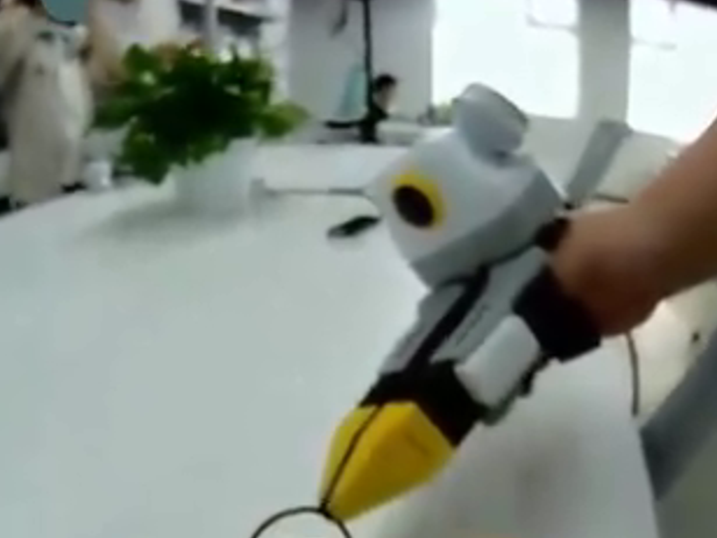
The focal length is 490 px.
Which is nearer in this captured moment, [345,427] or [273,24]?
[345,427]

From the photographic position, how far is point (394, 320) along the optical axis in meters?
0.435

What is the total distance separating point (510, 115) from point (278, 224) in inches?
22.37

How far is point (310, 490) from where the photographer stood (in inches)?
9.43

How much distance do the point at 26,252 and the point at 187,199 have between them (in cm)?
29.7

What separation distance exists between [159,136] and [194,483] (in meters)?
0.650

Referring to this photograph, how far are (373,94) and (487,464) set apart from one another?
2068 millimetres

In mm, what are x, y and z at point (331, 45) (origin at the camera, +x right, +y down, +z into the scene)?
(-222, -2253, 4618)

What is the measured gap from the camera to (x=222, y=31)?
353.4 centimetres

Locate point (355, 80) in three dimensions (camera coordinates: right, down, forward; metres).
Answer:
(-0.002, -0.843, 2.101)

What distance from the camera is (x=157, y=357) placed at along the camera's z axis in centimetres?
36.4

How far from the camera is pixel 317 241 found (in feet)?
2.181

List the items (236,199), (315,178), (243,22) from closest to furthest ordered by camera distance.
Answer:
1. (236,199)
2. (315,178)
3. (243,22)

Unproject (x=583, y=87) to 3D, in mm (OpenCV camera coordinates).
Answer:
(2178, -1784, 4213)

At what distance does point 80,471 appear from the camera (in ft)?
0.769

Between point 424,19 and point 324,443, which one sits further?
point 424,19

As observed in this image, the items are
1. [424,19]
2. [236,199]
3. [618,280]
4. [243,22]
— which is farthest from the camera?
[424,19]

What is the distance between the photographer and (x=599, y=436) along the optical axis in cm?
28.1

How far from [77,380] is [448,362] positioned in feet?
0.944

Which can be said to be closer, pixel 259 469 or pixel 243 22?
pixel 259 469

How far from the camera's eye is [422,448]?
16.9cm

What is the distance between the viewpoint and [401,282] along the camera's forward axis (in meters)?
0.521

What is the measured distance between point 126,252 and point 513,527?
0.594 meters
